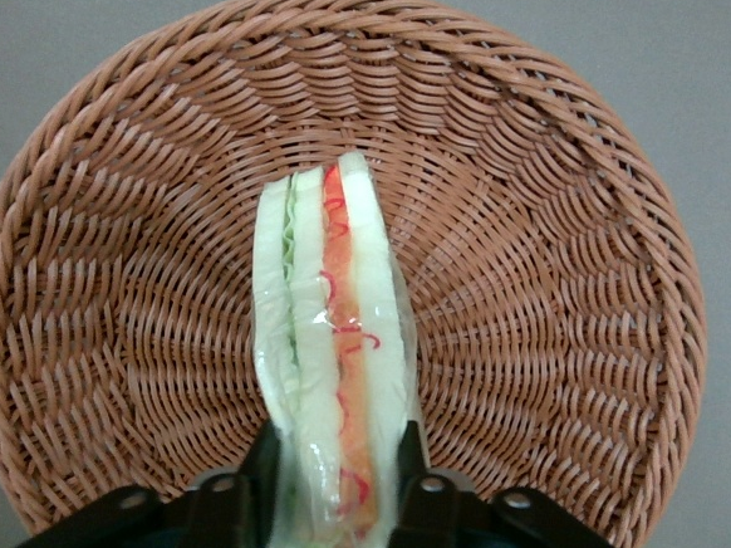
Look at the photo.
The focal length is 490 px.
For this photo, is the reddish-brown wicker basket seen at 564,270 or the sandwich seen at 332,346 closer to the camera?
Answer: sandwich
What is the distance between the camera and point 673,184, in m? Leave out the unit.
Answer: 0.232
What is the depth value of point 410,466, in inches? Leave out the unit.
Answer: 5.0
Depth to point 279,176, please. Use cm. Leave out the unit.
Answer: 22.3
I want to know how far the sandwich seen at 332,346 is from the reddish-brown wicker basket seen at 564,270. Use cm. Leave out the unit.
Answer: 12.8
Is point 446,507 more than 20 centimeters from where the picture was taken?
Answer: no
